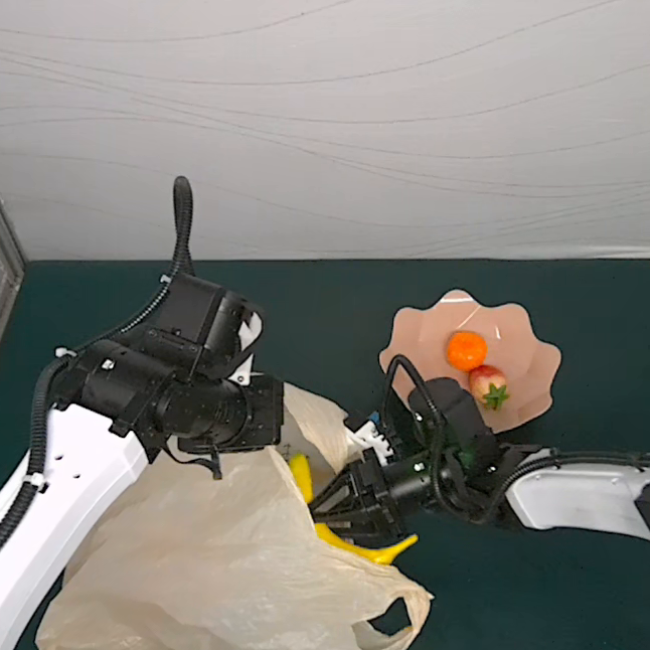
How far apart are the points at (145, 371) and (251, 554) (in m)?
0.286
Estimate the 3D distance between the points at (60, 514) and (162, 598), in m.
0.315
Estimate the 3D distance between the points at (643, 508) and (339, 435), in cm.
38.8
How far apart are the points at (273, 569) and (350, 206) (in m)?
0.652
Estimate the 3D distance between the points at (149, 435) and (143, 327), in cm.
11.4
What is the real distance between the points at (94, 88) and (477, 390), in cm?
68.1
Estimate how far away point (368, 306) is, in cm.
108.1
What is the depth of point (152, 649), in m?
0.792
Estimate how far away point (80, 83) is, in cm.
102.2
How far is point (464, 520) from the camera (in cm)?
70.6
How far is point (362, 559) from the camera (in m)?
0.733
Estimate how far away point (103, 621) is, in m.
0.781
